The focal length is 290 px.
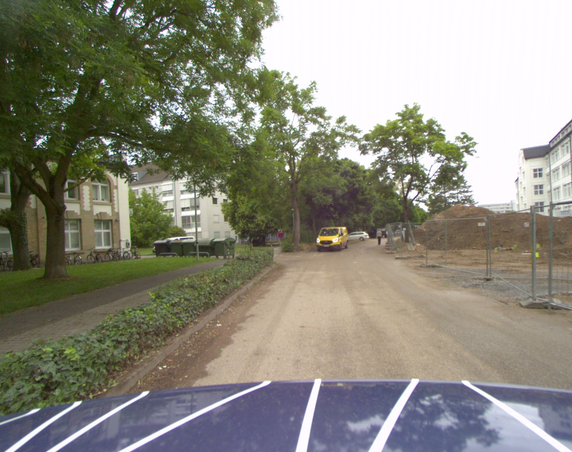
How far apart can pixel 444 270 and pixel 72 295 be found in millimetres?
12614

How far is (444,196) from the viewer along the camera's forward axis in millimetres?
73852

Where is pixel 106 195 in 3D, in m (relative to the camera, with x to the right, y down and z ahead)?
(-14.02, -2.38, 24.81)

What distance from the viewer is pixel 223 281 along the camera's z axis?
6.75 meters

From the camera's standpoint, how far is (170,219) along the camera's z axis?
136 ft

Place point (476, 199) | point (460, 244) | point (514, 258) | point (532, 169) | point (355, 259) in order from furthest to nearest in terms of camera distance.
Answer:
point (476, 199) > point (532, 169) > point (460, 244) > point (355, 259) > point (514, 258)

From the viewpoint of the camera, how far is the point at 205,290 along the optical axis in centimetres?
567

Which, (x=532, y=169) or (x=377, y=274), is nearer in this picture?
(x=377, y=274)

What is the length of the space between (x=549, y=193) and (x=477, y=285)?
250 ft

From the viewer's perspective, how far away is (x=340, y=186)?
90.7 ft

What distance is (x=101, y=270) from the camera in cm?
1541

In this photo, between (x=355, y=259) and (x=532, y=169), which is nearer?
(x=355, y=259)

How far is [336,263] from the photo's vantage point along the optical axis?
15574 mm

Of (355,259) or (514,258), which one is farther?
(355,259)

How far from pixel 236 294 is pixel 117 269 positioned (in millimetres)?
10704

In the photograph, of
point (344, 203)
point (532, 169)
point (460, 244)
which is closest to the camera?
point (460, 244)

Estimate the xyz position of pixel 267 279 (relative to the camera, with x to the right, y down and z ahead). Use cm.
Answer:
(-63, 200, 1077)

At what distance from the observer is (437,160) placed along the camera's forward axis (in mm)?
18857

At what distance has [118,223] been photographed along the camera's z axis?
24.9 m

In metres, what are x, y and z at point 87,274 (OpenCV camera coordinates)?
(-8.61, 2.18, 13.69)

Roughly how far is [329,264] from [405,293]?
7.73m

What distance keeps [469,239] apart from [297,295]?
631 inches

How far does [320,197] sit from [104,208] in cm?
1684
